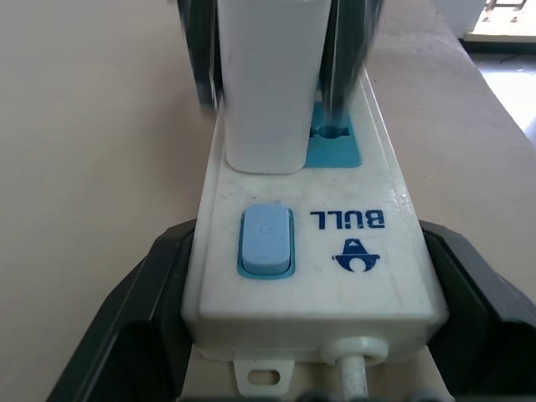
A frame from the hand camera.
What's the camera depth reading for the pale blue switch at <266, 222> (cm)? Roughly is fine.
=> 8 cm.
